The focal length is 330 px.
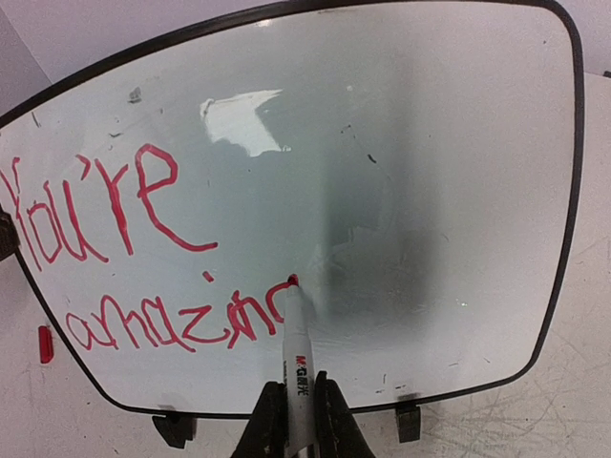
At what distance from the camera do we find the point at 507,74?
96mm

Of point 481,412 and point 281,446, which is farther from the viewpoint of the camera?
point 481,412

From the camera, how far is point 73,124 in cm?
11.7

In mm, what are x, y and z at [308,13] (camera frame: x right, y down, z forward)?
(4, -75, 95)

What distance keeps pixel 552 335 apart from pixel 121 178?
295mm

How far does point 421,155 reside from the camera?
0.373ft

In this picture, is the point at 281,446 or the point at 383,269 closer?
the point at 281,446

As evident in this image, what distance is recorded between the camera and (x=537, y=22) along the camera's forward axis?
0.084 m

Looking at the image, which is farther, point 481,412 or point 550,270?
point 481,412

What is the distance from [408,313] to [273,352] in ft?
0.229

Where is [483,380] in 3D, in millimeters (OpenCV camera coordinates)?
(111, 88, 161)

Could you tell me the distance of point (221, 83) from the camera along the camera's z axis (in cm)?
10.8

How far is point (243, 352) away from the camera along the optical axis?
162mm

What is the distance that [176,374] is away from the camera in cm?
17.5

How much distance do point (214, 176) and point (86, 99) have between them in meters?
0.068

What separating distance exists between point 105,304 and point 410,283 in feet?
0.517

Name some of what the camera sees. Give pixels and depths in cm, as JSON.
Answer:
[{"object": "white marker", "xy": [298, 366], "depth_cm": 9.6}]

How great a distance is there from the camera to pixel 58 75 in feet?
1.866
